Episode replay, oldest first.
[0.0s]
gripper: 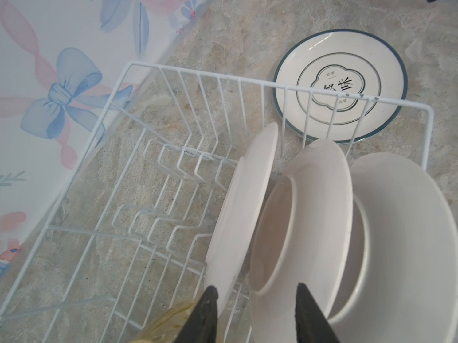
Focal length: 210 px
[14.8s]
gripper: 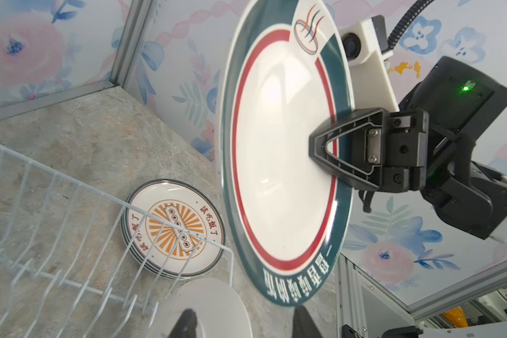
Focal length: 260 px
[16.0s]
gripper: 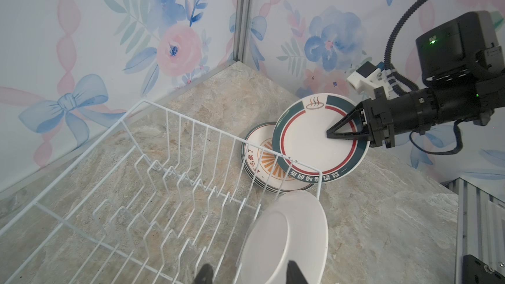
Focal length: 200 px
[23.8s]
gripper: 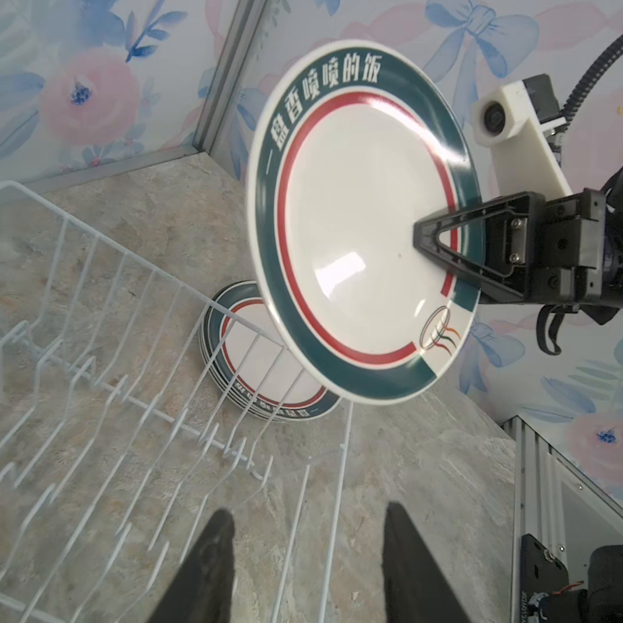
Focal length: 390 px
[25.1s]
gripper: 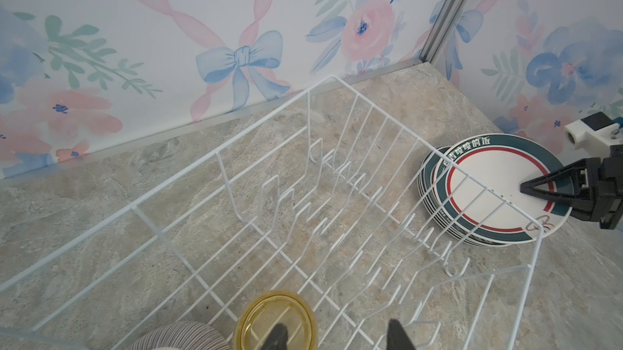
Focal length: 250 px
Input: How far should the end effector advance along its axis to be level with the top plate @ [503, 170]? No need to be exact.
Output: 32 cm.
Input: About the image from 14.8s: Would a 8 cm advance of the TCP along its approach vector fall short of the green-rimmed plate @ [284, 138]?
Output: Yes.
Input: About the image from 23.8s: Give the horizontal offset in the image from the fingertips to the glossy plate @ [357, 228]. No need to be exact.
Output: Right by 3 cm.
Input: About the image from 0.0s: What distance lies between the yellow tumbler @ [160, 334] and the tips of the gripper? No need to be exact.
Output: 13 cm.
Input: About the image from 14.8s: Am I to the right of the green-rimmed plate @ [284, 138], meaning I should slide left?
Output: No.
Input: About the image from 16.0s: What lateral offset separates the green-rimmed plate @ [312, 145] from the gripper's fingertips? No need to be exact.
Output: Right by 14 cm.
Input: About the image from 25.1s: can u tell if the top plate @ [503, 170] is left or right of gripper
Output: Right.
